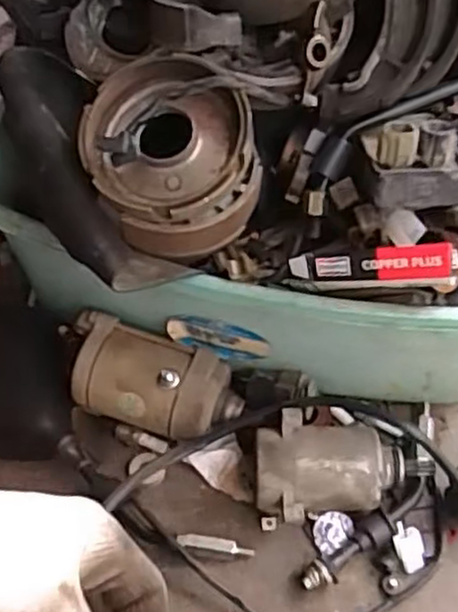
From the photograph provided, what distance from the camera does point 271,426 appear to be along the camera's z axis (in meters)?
0.501

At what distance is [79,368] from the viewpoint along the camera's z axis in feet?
1.727

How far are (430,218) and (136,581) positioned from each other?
29.3cm

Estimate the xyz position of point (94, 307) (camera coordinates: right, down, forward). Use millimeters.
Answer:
(-102, 2, 547)

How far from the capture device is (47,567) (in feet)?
0.922

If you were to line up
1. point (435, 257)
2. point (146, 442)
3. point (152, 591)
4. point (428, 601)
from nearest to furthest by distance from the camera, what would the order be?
point (152, 591) < point (435, 257) < point (428, 601) < point (146, 442)

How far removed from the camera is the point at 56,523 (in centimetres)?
30.0

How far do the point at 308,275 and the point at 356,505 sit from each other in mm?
169

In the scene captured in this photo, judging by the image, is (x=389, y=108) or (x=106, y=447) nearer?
(x=389, y=108)

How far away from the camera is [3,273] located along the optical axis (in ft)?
2.175

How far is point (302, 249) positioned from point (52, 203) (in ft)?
0.524

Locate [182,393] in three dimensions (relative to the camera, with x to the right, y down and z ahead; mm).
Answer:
(-33, 63, 501)

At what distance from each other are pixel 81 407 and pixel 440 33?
0.368 metres

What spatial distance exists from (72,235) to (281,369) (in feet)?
0.594

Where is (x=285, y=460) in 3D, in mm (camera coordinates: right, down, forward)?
(39, 106, 475)

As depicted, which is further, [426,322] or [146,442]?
[146,442]

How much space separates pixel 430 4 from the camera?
1.368 feet

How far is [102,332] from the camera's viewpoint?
533 millimetres

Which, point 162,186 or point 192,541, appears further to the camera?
point 192,541

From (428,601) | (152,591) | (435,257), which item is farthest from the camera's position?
(428,601)

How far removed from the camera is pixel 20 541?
0.936ft

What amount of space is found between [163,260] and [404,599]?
0.936 ft

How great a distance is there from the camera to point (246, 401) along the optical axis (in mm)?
519
